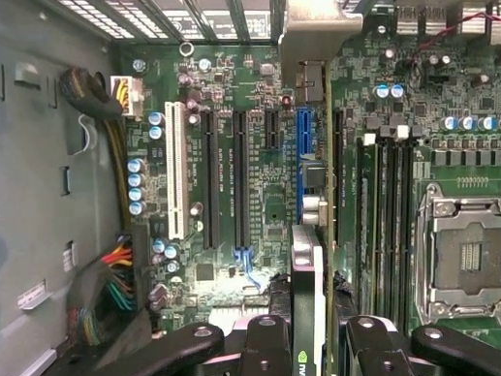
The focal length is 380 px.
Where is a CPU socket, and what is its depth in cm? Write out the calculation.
Pixel: (469, 255)
Edges: (469, 198), (469, 316)
Span in the image = 316 − 198 = 118 px
Actual span ≈ 8.4 cm
Distance from the camera = focal length × actual span / span in the image = 380 × 8.4 / 118 = 27.1 cm
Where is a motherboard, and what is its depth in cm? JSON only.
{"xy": [460, 137], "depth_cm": 25.7}
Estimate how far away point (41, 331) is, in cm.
16.8
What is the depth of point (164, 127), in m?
0.246
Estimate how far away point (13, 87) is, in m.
0.153
